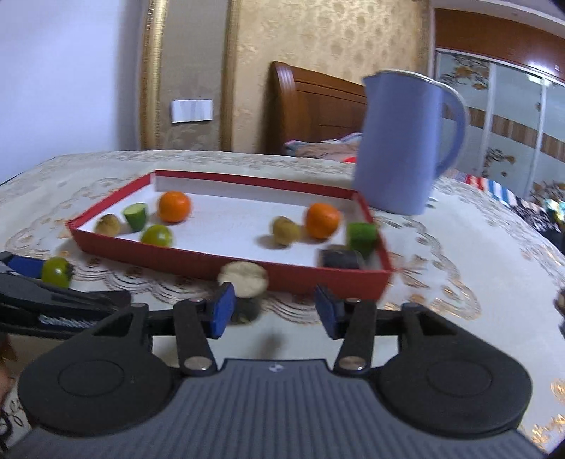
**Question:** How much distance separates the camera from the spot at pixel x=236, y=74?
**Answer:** about 1056 mm

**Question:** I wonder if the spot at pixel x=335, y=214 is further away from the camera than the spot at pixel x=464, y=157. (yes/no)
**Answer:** no

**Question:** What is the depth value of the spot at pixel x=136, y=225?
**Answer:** about 273 mm

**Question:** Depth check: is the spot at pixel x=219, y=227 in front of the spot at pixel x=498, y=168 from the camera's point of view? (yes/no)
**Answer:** yes

